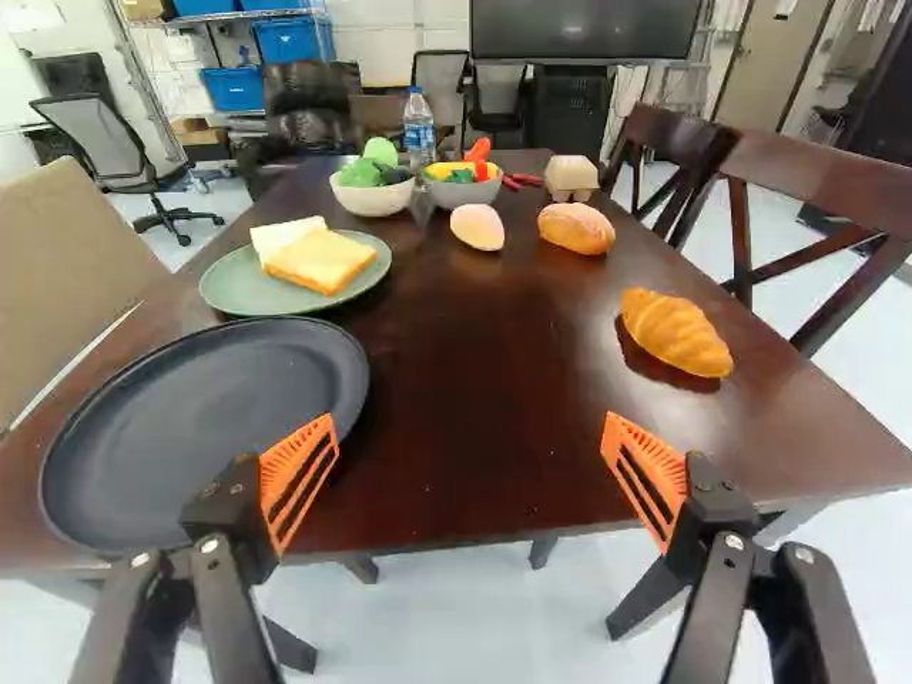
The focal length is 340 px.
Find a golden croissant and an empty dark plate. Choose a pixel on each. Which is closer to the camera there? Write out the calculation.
Golden croissant: at (673, 335), depth ≈ 34.0 cm
Empty dark plate: at (205, 413), depth ≈ 29.3 cm
Compare the depths: 29.3 < 34.0
Closer: empty dark plate
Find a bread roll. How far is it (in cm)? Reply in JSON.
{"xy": [576, 227], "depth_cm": 52.4}
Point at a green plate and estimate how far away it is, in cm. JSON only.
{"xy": [230, 287], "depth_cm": 43.6}
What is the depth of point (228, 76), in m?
2.584
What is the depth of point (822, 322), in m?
0.519
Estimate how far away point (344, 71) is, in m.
2.325
